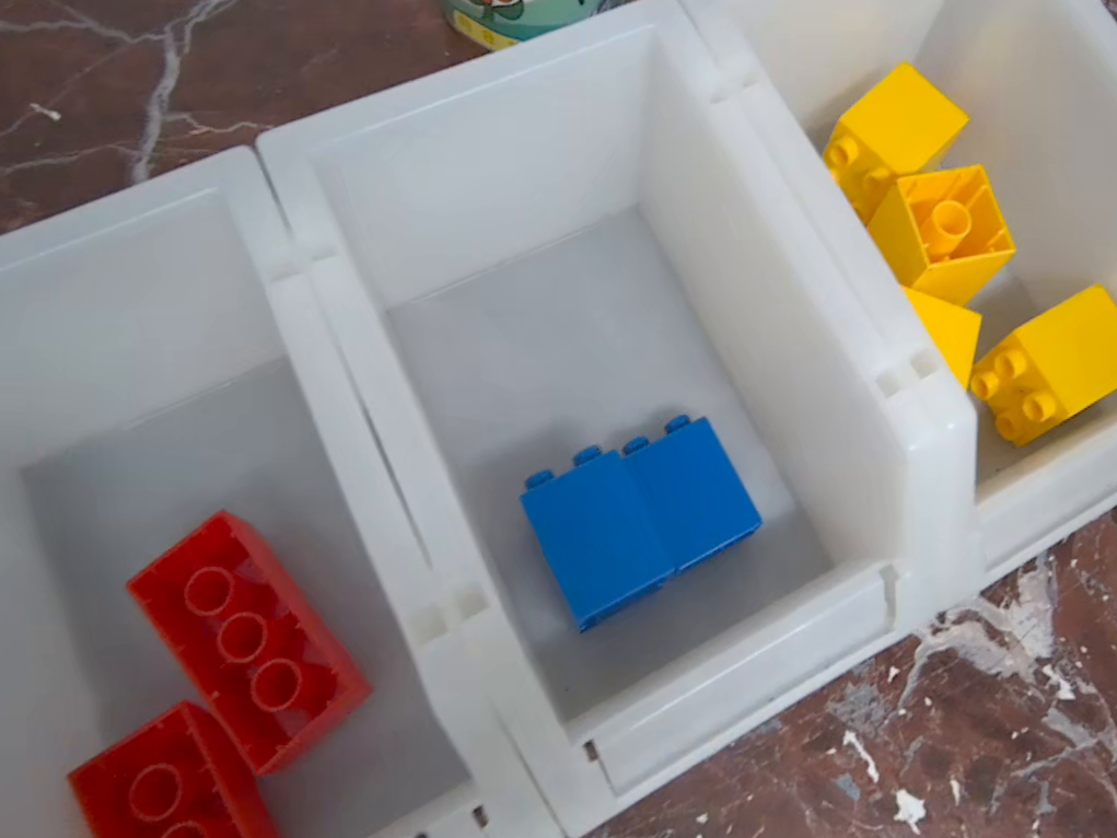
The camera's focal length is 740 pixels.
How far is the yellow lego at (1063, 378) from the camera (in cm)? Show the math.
Actual span ≈ 3.2 cm
Edge pixels: (1029, 321), (1083, 410)
Span in pixels = √((1083 − 1029)² + (410 − 321)²) = 104 px
Distance from the camera = focal length × actual span ÷ span in pixels = 740 × 3.2 ÷ 104 = 22.8 cm
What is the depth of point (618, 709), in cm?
19.2
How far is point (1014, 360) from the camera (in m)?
0.243
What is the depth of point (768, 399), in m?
0.241
